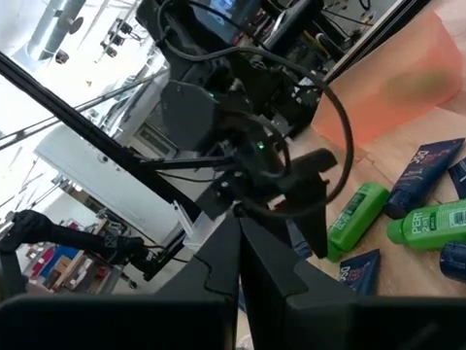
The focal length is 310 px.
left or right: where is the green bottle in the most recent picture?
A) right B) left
A
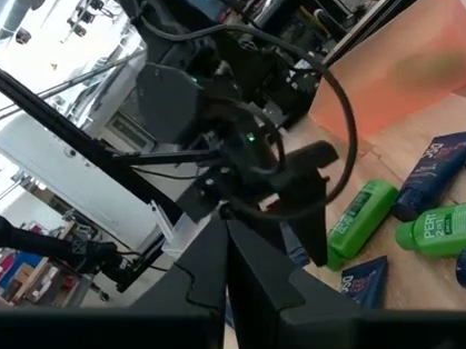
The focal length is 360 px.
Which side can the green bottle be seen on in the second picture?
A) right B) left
A
